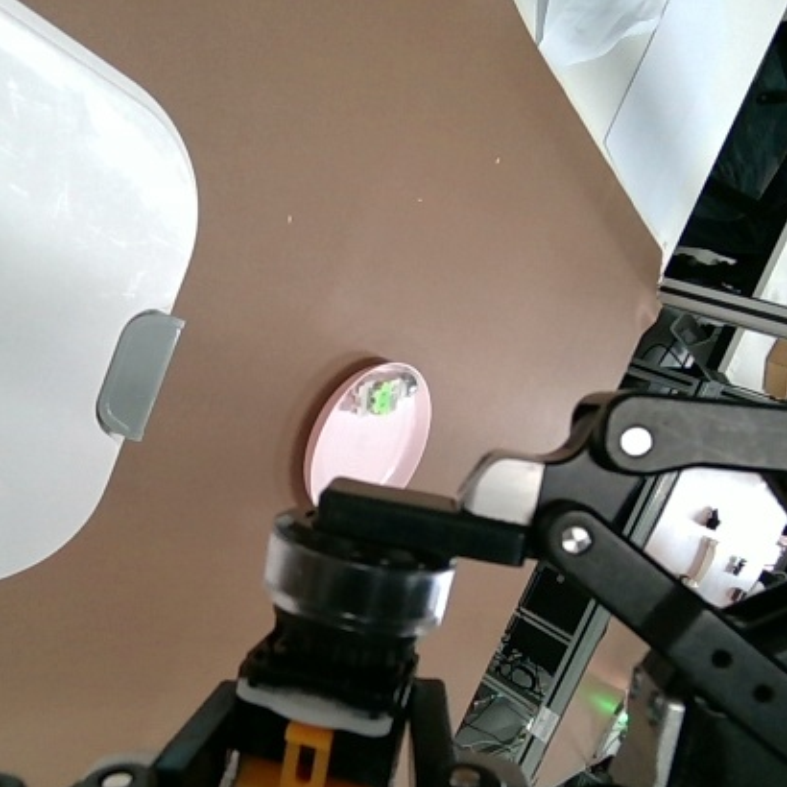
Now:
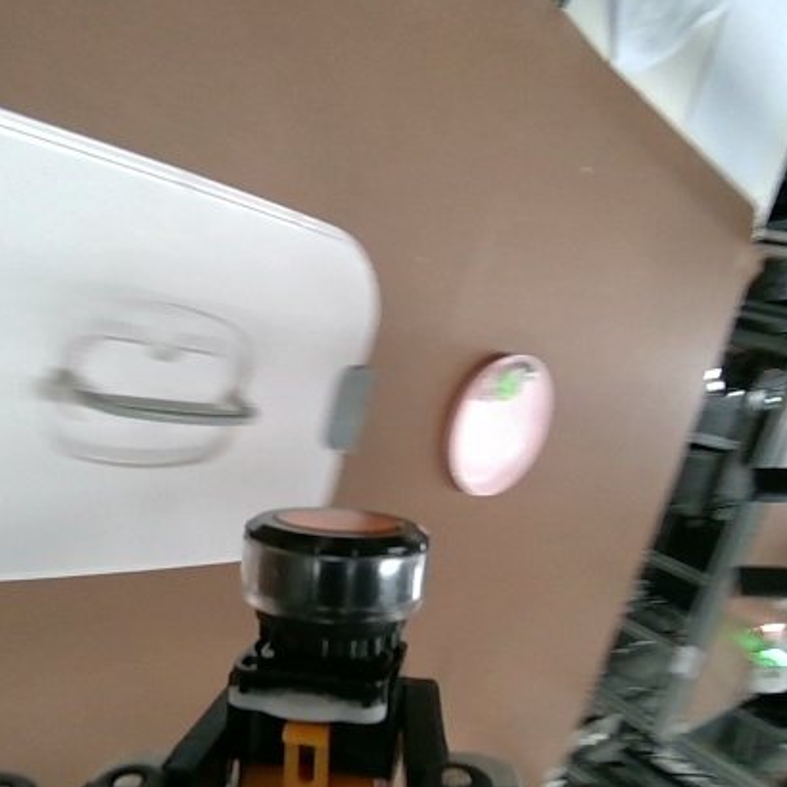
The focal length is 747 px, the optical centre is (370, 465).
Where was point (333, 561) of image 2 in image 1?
moved
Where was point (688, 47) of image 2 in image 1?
[615, 55]
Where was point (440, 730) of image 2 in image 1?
on the gripper
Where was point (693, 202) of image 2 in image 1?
[603, 231]
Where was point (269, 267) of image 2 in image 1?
[12, 114]
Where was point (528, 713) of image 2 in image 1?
hidden
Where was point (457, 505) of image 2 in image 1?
hidden
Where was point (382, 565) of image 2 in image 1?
moved
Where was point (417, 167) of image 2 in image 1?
[296, 99]
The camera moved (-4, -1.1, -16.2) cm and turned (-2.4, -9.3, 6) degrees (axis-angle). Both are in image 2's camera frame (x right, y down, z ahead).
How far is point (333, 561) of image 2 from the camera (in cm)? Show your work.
In image 1: it moved, so can't triangulate
Depth ≈ 12.6 cm
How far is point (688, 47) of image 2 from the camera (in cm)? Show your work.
In image 1: (615, 55)
Lens distortion: small
Corrected for the turn = (615, 55) rotated by (2.4, 9.3, -6) degrees = (715, -49)
Disparity in y = -49 - 47 = -96 px
Pixels from centre = -49 - 465 = -514 px
Depth = (focal length × move down - pixels from centre × move ahead) / disparity = (747 × (-1.1) - (-514) × (-16.2)) / (-96) = (-821.7 - 8326.8) / (-96) = -9148.5 / (-96) = 95.3 cm
